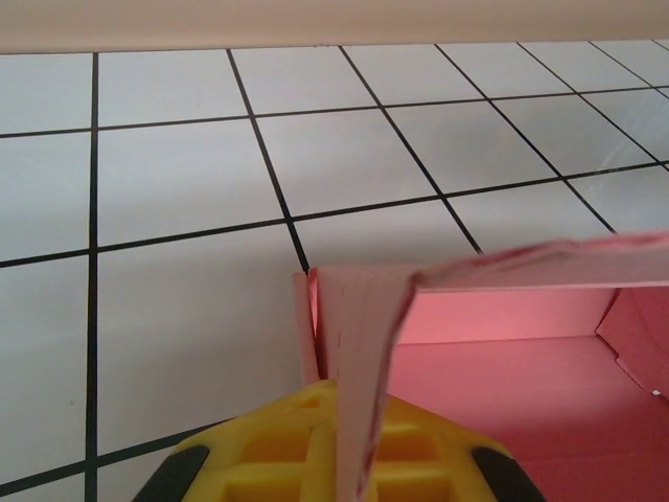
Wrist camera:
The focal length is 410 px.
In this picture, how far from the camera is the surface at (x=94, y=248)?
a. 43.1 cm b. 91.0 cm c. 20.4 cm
c
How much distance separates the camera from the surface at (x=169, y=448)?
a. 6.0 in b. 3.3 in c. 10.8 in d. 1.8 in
a
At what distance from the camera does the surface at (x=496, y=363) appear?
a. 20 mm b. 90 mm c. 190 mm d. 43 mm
c
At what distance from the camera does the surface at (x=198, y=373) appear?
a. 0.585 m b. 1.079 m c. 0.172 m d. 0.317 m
c
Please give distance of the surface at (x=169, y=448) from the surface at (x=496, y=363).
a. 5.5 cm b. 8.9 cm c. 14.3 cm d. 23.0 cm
c
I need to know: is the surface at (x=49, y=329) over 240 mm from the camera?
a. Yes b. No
b
